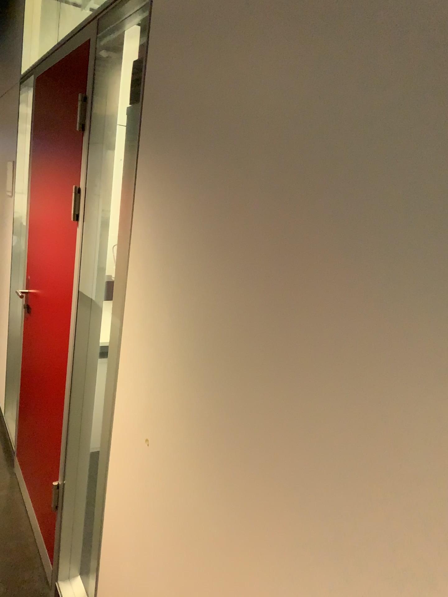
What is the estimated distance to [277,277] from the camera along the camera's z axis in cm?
76

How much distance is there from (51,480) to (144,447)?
1177 mm

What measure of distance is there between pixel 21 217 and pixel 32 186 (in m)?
0.93

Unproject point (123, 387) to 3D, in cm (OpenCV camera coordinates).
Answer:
(-27, 26, 134)

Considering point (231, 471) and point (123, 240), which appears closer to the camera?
point (231, 471)

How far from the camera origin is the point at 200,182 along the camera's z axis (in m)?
0.97

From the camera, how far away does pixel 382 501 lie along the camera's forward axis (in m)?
0.57

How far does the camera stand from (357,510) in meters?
0.61

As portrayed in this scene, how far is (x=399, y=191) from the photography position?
0.56 meters

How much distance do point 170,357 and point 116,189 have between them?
31.9 inches

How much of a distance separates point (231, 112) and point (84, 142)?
956mm

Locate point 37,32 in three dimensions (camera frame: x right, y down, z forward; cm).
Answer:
(-105, -146, 280)

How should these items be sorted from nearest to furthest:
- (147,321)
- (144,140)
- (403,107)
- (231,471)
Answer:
(403,107)
(231,471)
(147,321)
(144,140)

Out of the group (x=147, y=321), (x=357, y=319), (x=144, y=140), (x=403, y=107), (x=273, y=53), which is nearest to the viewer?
(x=403, y=107)

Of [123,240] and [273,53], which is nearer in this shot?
[273,53]

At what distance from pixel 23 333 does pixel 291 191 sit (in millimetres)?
2571

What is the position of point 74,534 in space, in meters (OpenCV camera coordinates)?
(-0.58, 0.94, 1.93)

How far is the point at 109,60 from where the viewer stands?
5.37 feet

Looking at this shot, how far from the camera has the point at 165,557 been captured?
3.54 feet

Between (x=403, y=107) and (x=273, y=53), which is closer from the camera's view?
(x=403, y=107)

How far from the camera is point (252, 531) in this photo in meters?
0.80

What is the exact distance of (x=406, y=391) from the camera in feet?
1.80

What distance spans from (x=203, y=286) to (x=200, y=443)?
30 cm
